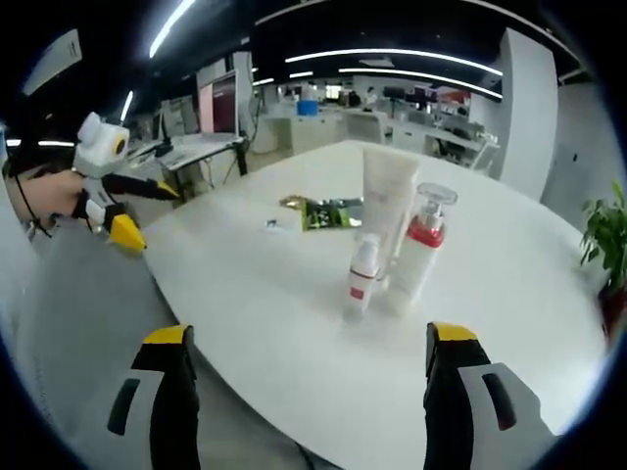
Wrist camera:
**Question:** How far back from the lens is the surface at <189, 294>? A rough figure will do.
**Answer:** 11 in

**Question:** How far back from the lens is the surface at <276, 80>? A rough figure will do.
**Answer:** 158 in

**Question:** How far back from the lens is the surface at <221, 254>? A rough figure will do.
**Answer:** 14 in

